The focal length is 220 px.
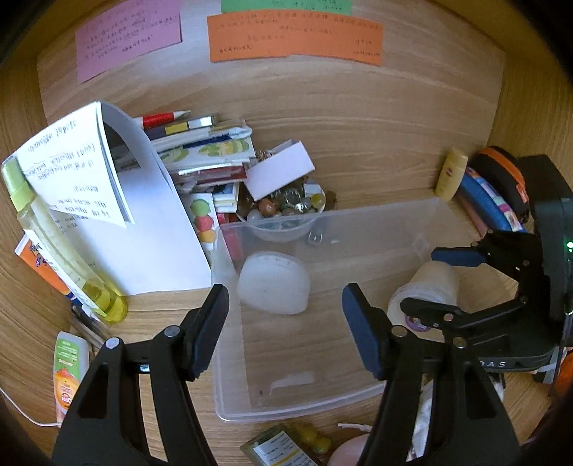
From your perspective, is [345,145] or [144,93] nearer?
[144,93]

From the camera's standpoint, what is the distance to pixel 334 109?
23.8cm

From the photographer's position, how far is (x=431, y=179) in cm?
34.5

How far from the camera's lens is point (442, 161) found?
0.32m

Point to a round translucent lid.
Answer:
(274,283)

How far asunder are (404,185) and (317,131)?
0.649 feet

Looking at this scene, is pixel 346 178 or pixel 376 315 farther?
pixel 346 178

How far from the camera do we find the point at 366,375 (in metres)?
0.17

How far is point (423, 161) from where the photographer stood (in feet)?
1.04

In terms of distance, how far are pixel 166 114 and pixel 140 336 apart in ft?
0.87

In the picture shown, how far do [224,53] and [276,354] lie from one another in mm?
312

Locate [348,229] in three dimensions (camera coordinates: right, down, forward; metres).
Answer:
(0.064, -0.003, 0.228)

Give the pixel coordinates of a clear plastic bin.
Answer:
(304,405)

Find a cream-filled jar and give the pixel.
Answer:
[430,287]

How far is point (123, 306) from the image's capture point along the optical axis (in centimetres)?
22.3

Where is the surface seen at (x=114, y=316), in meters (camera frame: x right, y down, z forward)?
(-0.224, 0.107, 0.205)

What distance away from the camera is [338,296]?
23.5 cm

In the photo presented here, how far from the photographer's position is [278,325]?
0.706 feet

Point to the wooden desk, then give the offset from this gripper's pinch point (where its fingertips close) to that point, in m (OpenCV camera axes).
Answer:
(376, 143), offset (0.128, -0.163, 0.152)

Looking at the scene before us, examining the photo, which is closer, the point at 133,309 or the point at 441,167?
the point at 133,309

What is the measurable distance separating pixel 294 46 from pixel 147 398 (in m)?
0.41
